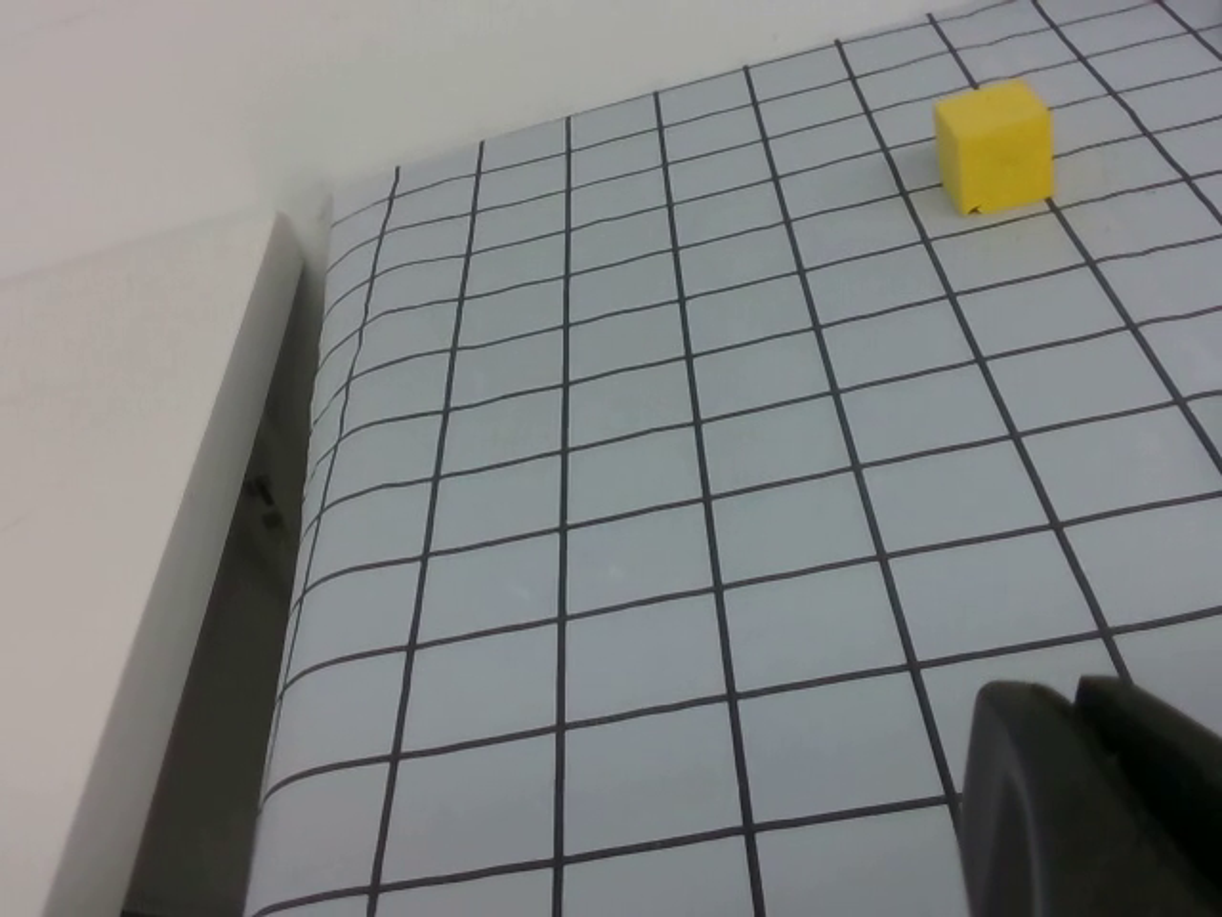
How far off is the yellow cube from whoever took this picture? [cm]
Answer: Approx. 44.0 cm
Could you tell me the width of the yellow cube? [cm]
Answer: Approx. 4.4 cm
